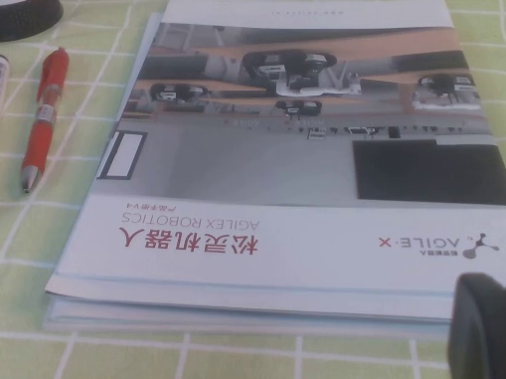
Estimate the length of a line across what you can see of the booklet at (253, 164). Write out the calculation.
True size ≈ 21.1 cm
Edges: (100, 163), (505, 168)
Apparent size = √((505 - 100)² + (168 - 163)²) = 405 px
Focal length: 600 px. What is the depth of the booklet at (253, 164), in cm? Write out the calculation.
Depth = focal length × true size / apparent size = 600 × 21.1 / 405 = 31.3 cm
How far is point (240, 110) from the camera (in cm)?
35.4
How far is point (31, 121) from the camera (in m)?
0.362
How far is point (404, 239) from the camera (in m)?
0.281
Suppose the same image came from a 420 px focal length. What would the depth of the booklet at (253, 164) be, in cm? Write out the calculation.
Depth = focal length × true size / apparent size = 420 × 21.1 / 405 = 21.9 cm
